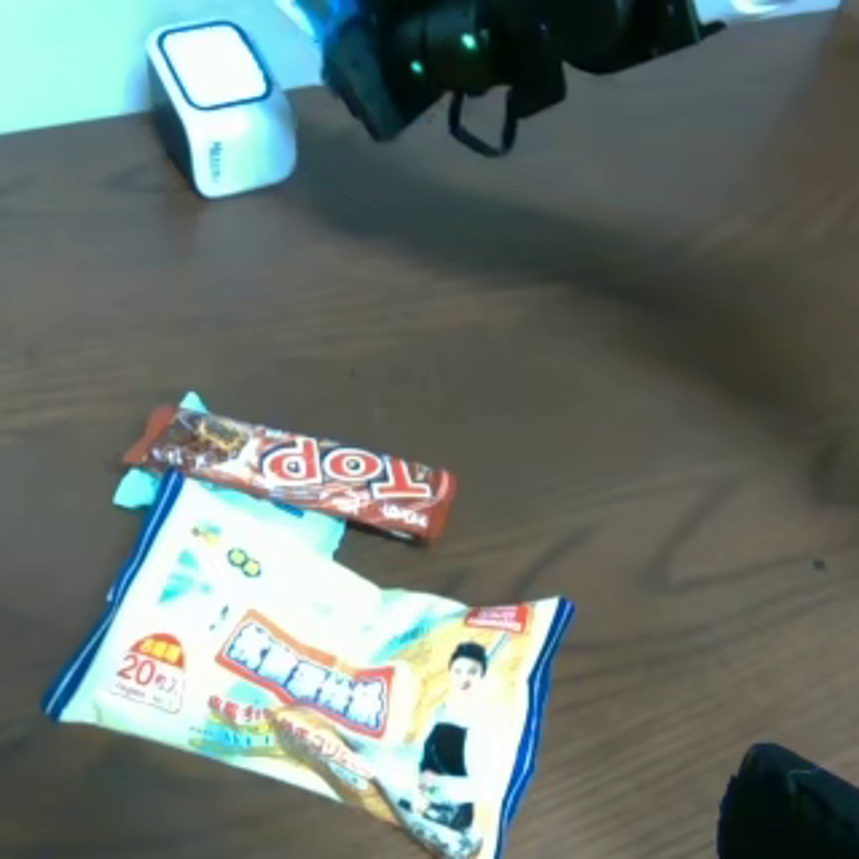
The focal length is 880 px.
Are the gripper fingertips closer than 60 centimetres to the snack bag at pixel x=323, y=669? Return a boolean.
True
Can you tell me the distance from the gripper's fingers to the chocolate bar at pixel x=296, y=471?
roughly 0.388 metres
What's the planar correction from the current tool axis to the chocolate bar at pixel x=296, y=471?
Left 0.003 metres, then down 0.133 metres
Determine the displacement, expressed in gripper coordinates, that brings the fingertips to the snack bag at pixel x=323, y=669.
Right 0.010 metres, then down 0.183 metres, then forward 0.255 metres
